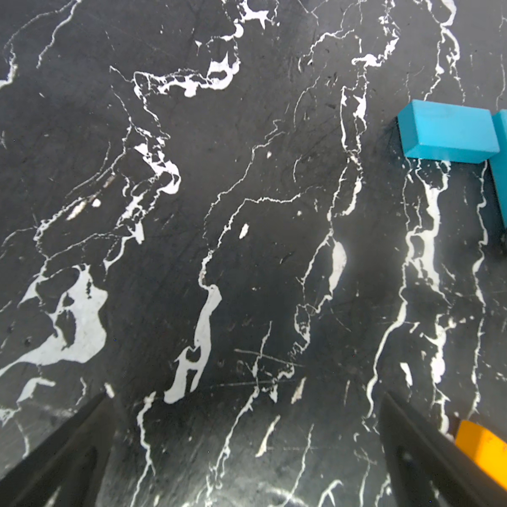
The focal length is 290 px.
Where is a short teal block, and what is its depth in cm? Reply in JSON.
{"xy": [443, 131], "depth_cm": 17.6}
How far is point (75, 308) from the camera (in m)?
0.13
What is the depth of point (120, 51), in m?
0.16
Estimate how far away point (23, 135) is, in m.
0.14
